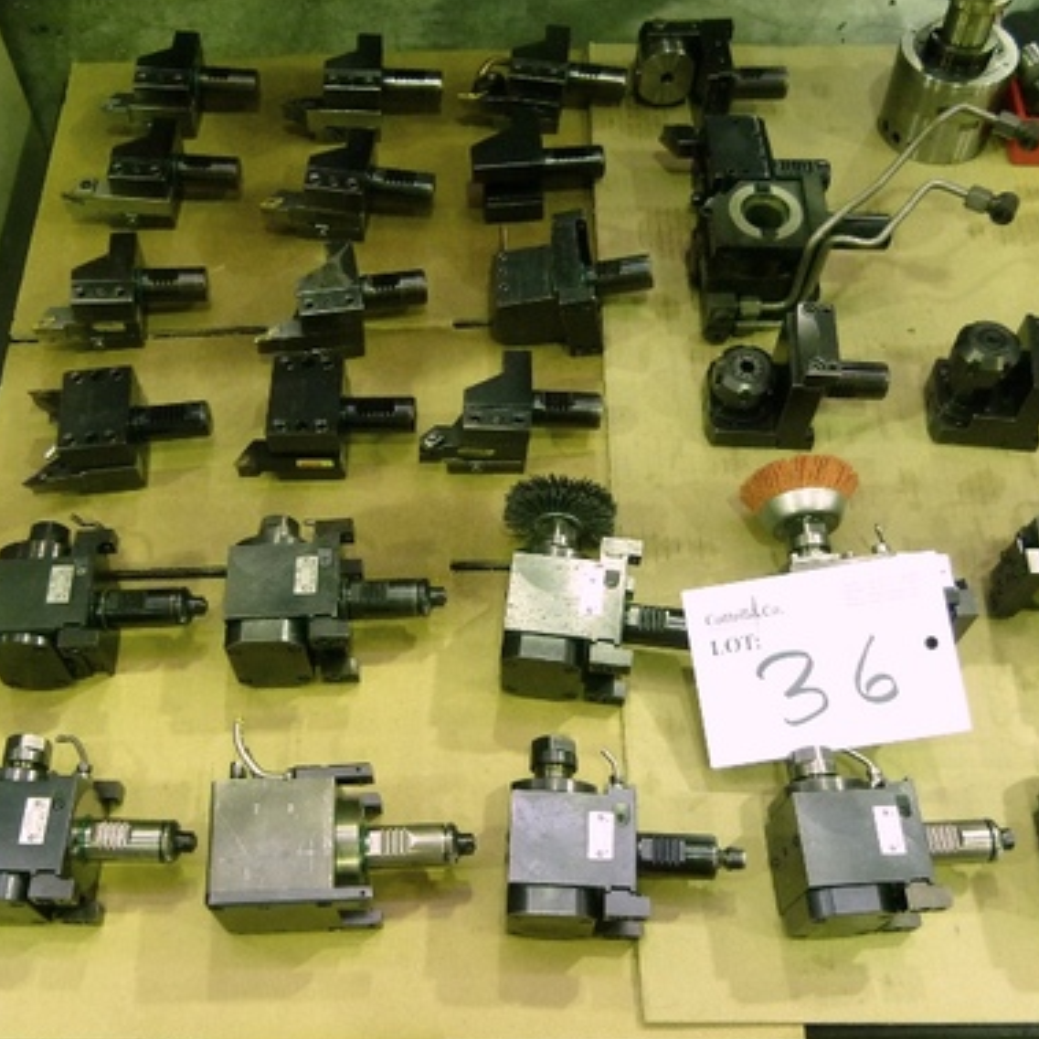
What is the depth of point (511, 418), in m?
1.058
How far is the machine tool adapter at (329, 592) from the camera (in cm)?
102.4
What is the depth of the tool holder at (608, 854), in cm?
85.8
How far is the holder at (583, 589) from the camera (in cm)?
94.7
